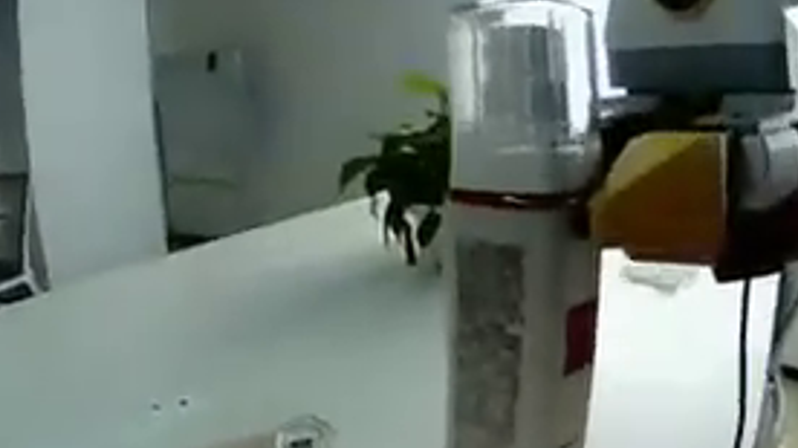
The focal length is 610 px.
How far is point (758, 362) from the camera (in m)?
0.689
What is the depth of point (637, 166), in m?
0.119
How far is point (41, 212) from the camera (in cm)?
264.6
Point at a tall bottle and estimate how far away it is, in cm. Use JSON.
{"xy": [521, 56], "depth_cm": 11.3}
